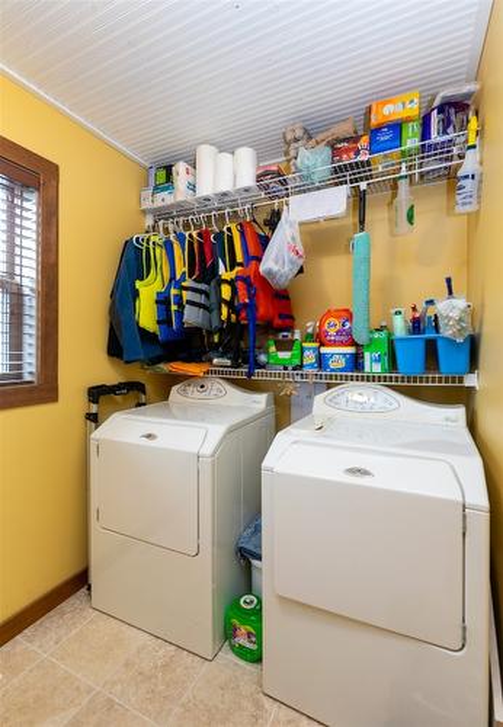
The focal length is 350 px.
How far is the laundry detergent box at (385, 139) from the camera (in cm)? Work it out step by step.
Edges: (385, 125), (385, 153)
Physical span ≈ 12.9 cm
Span in the image = 153 - 125 = 28 px
Depth = focal length × physical span / span in the image = 350 × 12.9 / 28 = 161.2 cm
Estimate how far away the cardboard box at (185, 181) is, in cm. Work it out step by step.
Edges: (183, 161), (185, 200)
Physical span ≈ 23.8 cm
Span in the image = √((185 - 183)² + (200 - 161)²) = 39 px
Depth = focal length × physical span / span in the image = 350 × 23.8 / 39 = 213.6 cm
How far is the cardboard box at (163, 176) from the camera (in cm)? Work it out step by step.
Edges: (163, 165), (163, 184)
Physical span ≈ 12.5 cm
Span in the image = 184 - 165 = 19 px
Depth = focal length × physical span / span in the image = 350 × 12.5 / 19 = 230.3 cm
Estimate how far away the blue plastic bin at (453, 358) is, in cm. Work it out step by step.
Edges: (449, 338), (449, 375)
Physical span ≈ 16.2 cm
Span in the image = 375 - 338 = 37 px
Depth = focal length × physical span / span in the image = 350 × 16.2 / 37 = 153.2 cm
